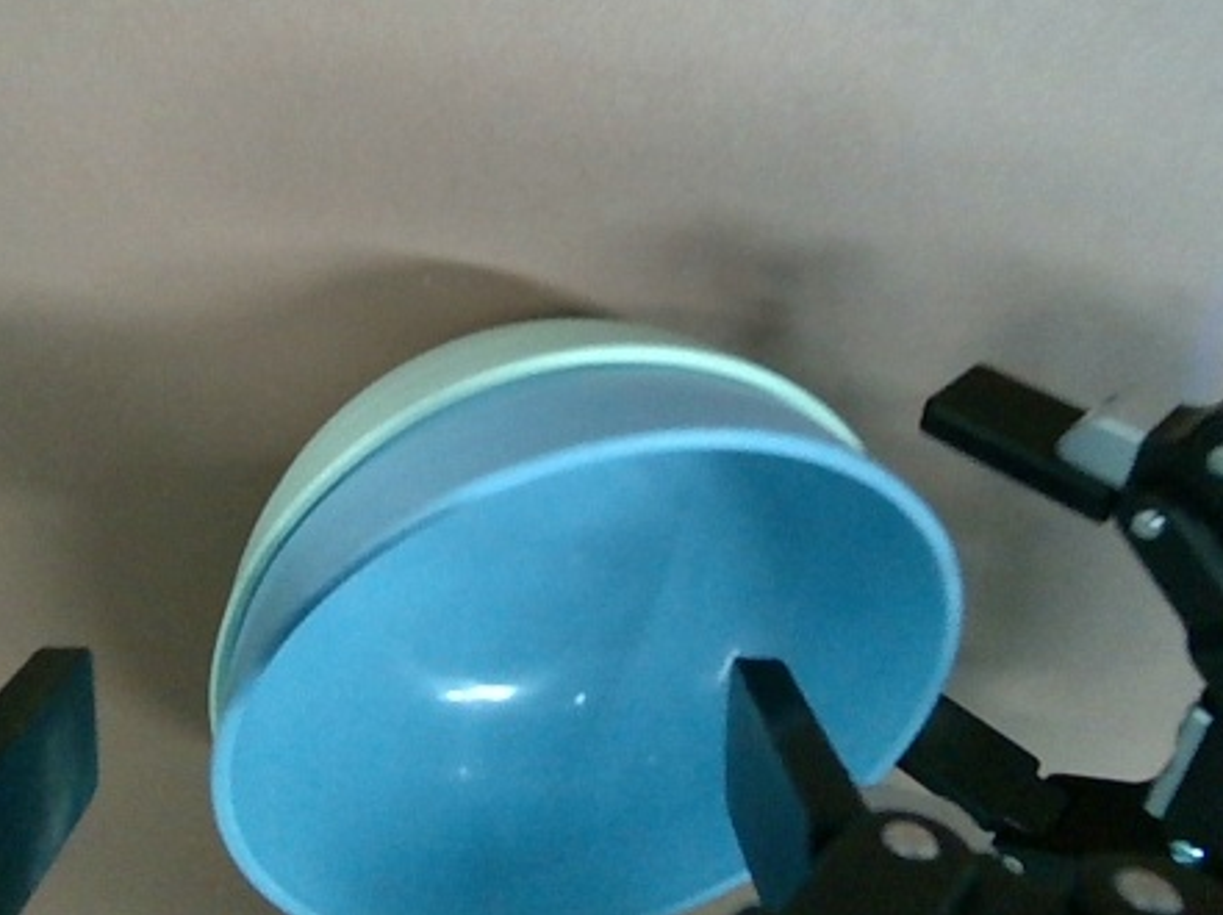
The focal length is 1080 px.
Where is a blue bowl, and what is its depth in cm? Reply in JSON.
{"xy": [580, 716], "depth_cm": 25.0}
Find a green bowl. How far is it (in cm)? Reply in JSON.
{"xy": [542, 345], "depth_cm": 19.0}
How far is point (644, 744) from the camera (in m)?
0.243
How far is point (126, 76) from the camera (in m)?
0.193
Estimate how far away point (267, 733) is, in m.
0.196
